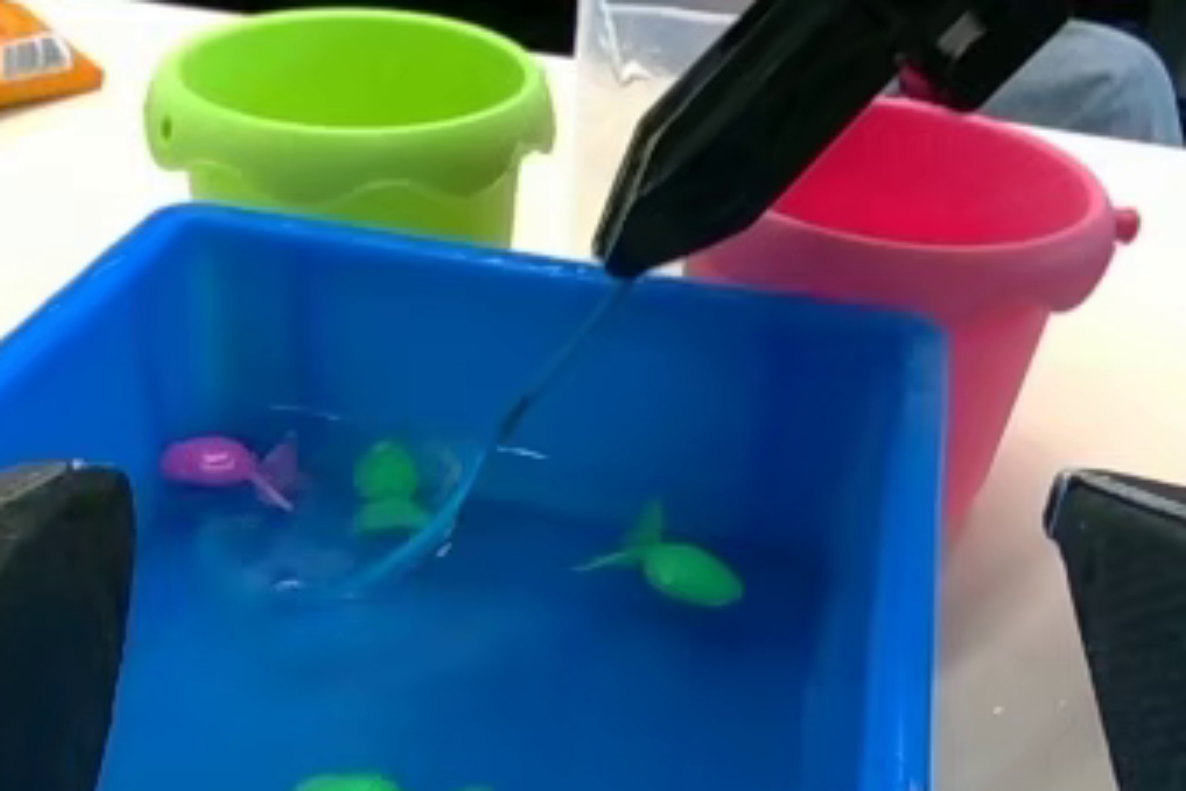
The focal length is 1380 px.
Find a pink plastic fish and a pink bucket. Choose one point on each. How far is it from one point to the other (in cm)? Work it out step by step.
Pink plastic fish: pixel (215, 460), depth ≈ 34.7 cm
Pink bucket: pixel (953, 218), depth ≈ 38.8 cm
Offset in the image plane ≈ 21.3 cm
Depth offset = 38.8 - 34.7 = 4.1 cm
Distance = √(offset in the image plane² + depth offset²) = √(21.3² + 4.1²) = 21.7 cm
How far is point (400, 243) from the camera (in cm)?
32.7
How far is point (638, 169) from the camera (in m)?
0.28
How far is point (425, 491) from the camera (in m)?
0.35
